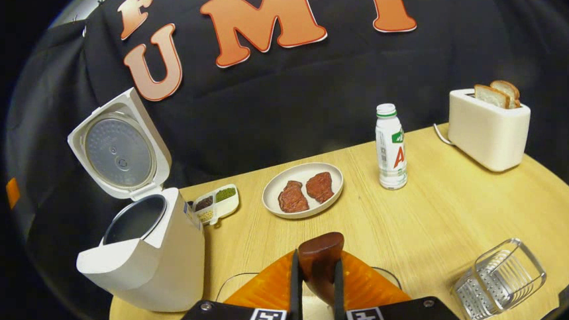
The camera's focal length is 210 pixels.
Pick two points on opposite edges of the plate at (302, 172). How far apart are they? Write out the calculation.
Real size ≈ 20.6 cm
Edges: (263, 204), (342, 178)
Size in pixels = √((342 - 263)² + (204 - 178)²) = 83 px
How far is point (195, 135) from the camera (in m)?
0.676
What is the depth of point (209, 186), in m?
0.704
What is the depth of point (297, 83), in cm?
61.7
